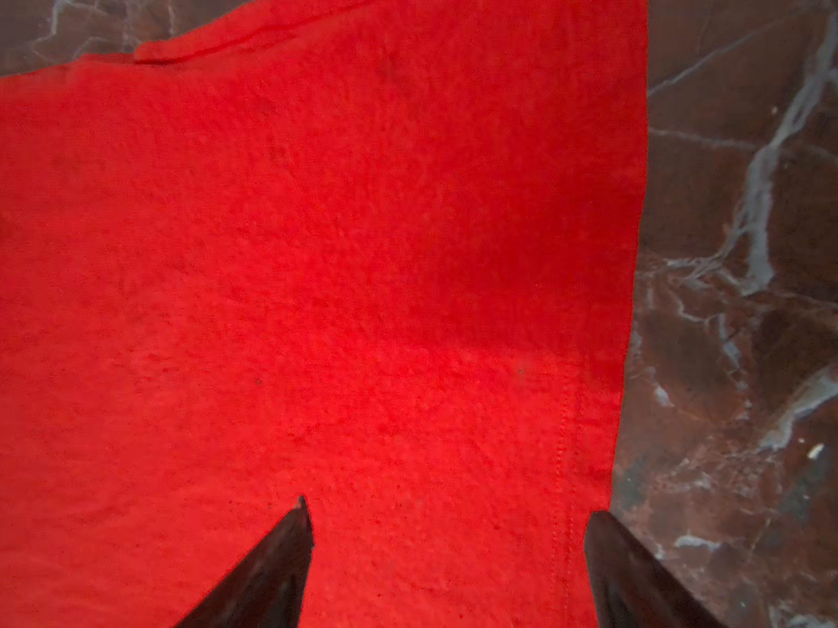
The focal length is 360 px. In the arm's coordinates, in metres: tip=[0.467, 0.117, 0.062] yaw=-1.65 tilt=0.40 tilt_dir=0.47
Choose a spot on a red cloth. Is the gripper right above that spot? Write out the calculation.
Red cloth: at (303, 218)
Where the gripper would land: (468, 440)
Error right in the image ≈ -0.066 m
Error up in the image ≈ 0.081 m
Image right, in the arm's axes = (cos(yaw), sin(yaw)) = (cos(-1.65), sin(-1.65)) = (-0.079, -0.997)
Image up, in the arm's axes = (-sin(yaw), cos(yaw)) = (0.997, -0.079)
Move = error right × image right + error up × image up = -0.066 × (-0.079, -0.997) + 0.081 × (0.997, -0.079) = (0.086, 0.059) m
Target = tip + move = (0.467, 0.117) + (0.086, 0.059) = (0.553, 0.176) m
Distance to move = √(0.086² + 0.059²) = 0.104 m
Lined up (within 0.02 m)? 0.104 ≥ 0.02, so no
